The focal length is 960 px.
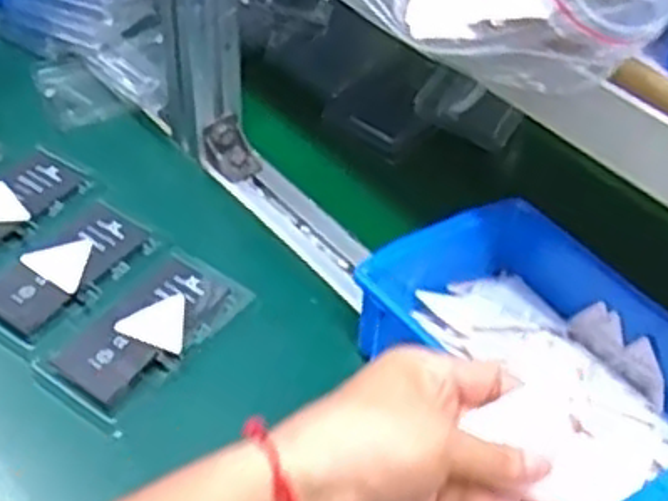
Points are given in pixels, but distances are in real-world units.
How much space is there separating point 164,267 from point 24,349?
105 mm

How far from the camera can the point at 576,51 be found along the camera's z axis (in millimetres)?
398

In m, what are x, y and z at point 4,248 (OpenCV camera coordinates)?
(-0.220, -0.001, 0.634)

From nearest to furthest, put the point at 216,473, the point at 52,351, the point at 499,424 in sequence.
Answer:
the point at 216,473 → the point at 499,424 → the point at 52,351

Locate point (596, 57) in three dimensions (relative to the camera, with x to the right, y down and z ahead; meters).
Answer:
(0.105, -0.077, 0.392)

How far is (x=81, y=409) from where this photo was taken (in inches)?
21.45

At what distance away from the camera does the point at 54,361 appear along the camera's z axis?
56.8 cm

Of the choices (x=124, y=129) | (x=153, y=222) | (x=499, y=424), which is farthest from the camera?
(x=124, y=129)

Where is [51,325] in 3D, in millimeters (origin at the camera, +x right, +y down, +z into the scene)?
(-176, 47, 591)

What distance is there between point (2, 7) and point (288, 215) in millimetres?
333

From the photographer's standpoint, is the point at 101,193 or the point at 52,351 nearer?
the point at 52,351

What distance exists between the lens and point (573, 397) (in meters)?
0.53

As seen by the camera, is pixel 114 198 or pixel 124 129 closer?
pixel 114 198

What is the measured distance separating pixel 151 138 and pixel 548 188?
44.1cm

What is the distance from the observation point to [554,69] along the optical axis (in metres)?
0.41

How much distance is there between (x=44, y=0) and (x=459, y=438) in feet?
1.98

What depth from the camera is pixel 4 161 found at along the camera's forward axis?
68.7cm

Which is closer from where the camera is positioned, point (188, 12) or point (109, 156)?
point (188, 12)

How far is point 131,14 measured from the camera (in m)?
0.76

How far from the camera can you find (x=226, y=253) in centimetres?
64.5

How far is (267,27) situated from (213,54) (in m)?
0.11

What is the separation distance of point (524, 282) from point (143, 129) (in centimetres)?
32.5

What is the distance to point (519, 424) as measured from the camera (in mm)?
507
